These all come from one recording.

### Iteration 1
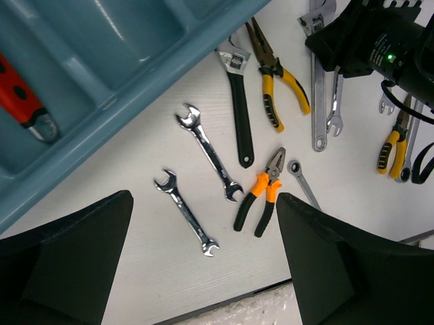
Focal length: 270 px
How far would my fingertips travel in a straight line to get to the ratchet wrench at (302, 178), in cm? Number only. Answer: 31.4
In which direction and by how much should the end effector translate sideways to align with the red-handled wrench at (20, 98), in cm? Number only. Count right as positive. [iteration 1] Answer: -17.7

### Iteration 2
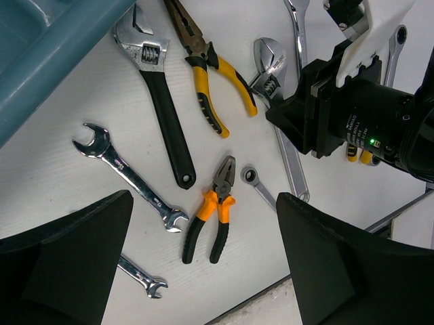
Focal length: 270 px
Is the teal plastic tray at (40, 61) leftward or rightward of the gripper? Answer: left
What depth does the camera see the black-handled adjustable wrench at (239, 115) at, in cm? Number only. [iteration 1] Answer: 36.3

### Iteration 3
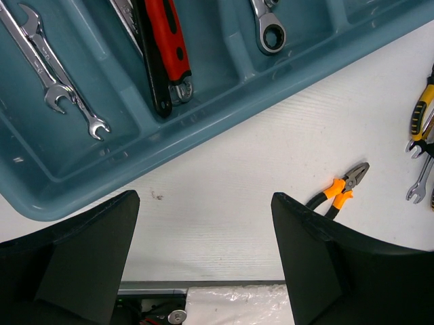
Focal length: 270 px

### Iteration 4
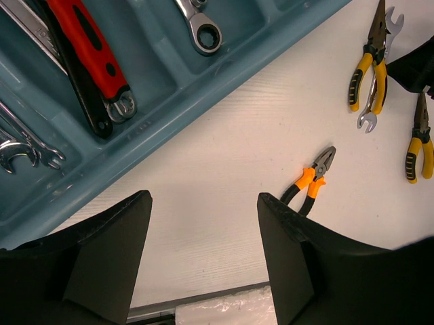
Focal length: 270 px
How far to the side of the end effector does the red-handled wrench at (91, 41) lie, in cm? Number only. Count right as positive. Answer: -11.1

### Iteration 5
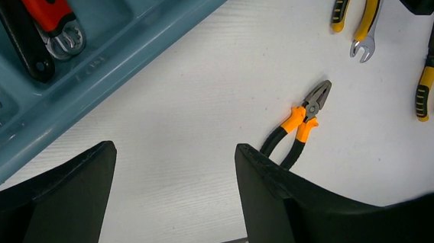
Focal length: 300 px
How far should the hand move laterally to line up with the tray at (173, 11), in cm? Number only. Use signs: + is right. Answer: -0.4

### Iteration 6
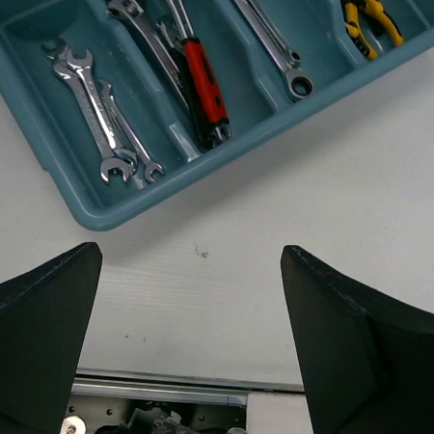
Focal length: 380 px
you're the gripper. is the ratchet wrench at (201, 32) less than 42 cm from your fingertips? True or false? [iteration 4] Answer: true
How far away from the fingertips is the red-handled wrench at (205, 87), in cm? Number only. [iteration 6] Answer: 32.8
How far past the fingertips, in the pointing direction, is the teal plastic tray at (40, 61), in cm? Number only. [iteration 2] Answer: 5.3
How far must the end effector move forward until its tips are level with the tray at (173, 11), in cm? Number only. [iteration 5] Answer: 11.3
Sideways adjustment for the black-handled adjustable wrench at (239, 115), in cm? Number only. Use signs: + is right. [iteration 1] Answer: 3.8
